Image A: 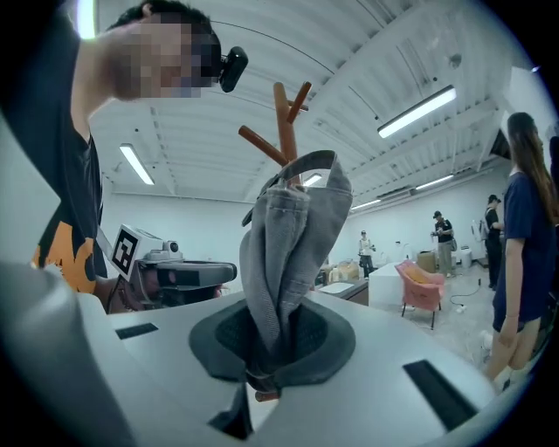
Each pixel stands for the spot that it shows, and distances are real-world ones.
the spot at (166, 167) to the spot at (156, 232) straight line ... 181 centimetres
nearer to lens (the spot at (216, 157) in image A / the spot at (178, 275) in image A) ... The spot at (178, 275) in image A
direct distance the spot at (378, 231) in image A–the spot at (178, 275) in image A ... 542 centimetres
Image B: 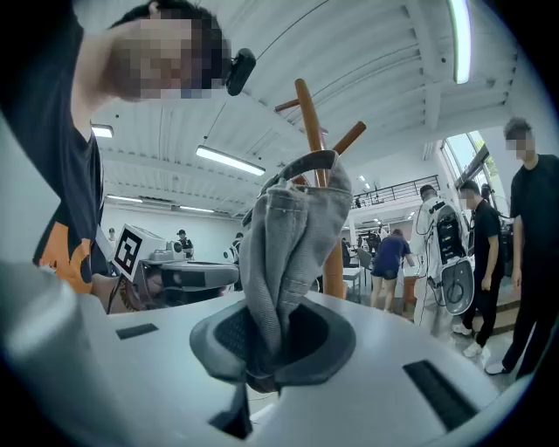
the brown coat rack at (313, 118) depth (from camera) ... 24 centimetres
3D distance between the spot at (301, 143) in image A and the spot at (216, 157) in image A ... 169 centimetres
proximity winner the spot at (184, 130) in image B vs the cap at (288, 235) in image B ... The cap at (288, 235) in image B
